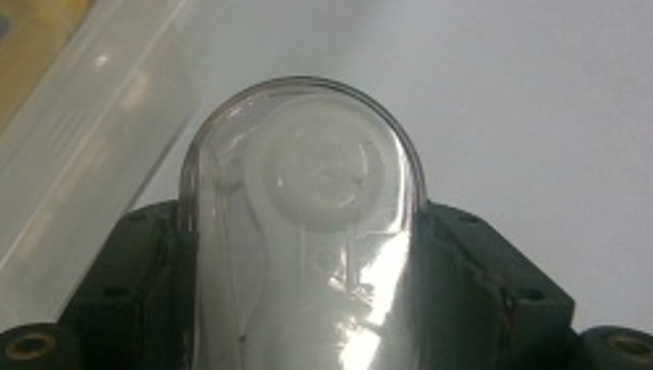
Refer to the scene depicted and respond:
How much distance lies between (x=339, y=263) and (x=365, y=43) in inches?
7.04

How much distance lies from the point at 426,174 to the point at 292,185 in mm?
144

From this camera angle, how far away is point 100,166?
23.5 centimetres

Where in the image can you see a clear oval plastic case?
(300, 297)

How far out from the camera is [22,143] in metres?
0.130

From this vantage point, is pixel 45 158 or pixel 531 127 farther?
pixel 531 127

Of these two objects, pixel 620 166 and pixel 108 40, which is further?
pixel 620 166

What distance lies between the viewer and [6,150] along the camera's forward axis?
0.127 meters

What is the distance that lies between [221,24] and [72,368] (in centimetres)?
22.4

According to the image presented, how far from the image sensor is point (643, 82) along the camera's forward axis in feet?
0.816

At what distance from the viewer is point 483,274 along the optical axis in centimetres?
8.3

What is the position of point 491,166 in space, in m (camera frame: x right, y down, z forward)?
(0.063, -0.007, 0.235)

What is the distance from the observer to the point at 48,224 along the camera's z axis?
0.224 meters

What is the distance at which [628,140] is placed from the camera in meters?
0.239

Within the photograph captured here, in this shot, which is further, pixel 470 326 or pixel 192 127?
pixel 192 127

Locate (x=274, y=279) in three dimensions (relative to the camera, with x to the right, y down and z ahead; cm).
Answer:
(-0.9, 1.6, 9.2)

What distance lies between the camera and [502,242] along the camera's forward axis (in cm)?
9.3

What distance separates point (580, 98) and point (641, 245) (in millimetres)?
62
